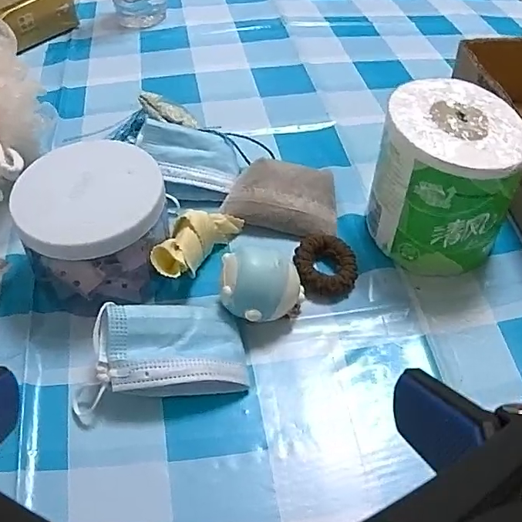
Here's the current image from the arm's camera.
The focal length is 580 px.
(1) In a left-right mirrored copy of this photo, which side shows the white-lidded jar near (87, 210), left or right?
Solution: Right.
(2) With y measured upward from the image's bottom edge, is the y of the blue face mask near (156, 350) greater than the y of the white-lidded jar?
Solution: No.
(3) Turn this picture through a half turn: is the blue face mask then on the left or right of it?
Solution: Right.
